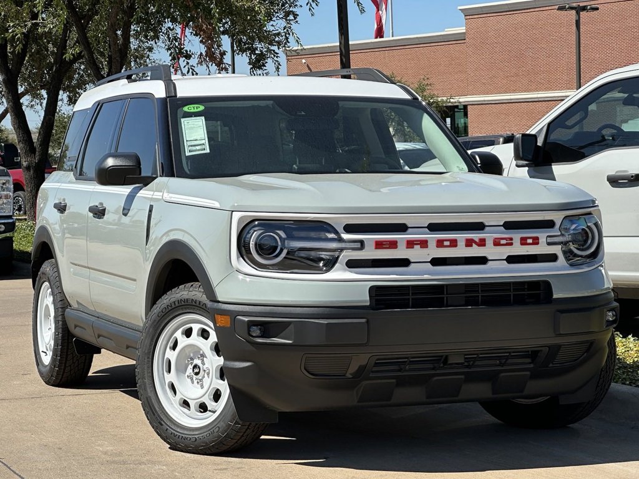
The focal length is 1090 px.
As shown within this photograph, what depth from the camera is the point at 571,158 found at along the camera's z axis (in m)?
8.36

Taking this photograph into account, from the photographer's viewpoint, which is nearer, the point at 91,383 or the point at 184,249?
the point at 184,249

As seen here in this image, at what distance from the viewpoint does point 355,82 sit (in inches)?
264

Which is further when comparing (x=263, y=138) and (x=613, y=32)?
(x=613, y=32)

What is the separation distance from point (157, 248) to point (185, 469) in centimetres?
113

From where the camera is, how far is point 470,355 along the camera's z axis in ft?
16.0

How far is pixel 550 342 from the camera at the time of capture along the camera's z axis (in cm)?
495

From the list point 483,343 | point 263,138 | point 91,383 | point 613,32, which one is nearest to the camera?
point 483,343

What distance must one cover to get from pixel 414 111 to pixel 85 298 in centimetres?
233

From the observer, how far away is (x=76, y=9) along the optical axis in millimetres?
18141

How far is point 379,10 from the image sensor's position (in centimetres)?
5566

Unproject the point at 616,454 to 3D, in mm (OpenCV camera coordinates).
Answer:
(1493, 1080, 5473)

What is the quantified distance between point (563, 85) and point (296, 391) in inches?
2153

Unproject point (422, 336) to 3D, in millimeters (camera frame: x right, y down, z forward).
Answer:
(444, 420, 4719)

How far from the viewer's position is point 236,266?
189 inches

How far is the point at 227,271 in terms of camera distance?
4.85 m

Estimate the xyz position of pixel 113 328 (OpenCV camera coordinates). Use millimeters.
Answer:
(-1169, 506, 6195)

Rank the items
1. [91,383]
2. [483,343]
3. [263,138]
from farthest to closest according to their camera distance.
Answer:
[91,383]
[263,138]
[483,343]

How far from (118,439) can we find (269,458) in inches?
37.1

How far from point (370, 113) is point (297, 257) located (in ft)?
6.56

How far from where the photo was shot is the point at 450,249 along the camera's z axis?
4.84 meters

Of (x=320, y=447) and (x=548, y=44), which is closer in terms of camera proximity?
(x=320, y=447)

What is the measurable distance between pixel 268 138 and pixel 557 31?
53.9 m
